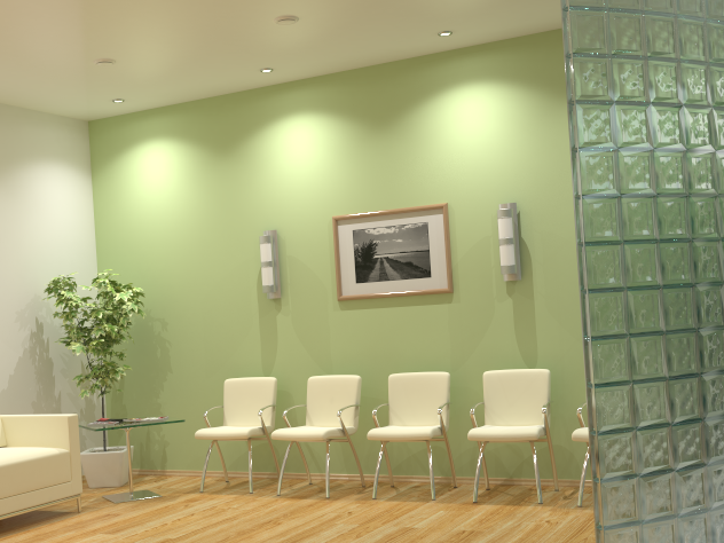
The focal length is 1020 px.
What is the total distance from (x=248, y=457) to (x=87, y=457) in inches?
54.4

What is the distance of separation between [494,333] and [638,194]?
341 centimetres

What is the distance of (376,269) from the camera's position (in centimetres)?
824

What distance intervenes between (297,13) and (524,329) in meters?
2.87

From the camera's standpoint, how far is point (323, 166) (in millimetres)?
8458

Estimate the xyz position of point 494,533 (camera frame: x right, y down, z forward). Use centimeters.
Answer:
(79, 157, 613)

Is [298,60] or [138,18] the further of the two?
[298,60]

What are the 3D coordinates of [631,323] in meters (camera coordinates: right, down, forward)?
(1.15, 0.23, 4.45)

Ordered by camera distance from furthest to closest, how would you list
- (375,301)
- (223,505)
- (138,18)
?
(375,301) → (223,505) → (138,18)

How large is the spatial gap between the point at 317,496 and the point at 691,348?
12.4 ft

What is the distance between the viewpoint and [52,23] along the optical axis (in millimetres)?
6445

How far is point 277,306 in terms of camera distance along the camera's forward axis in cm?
863

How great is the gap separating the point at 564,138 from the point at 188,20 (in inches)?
113

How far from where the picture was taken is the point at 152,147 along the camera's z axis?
920 centimetres

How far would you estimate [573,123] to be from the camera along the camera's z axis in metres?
4.43

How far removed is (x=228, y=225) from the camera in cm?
884

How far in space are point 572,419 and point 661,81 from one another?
11.6 feet

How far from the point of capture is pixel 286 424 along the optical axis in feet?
26.3

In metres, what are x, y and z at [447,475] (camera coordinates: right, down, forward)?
(0.66, 1.60, 7.97)

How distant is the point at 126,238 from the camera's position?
30.6ft

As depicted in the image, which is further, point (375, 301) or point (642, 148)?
point (375, 301)

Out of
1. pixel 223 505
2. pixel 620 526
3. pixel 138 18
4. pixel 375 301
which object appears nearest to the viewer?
pixel 620 526

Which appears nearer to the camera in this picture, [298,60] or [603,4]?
[603,4]
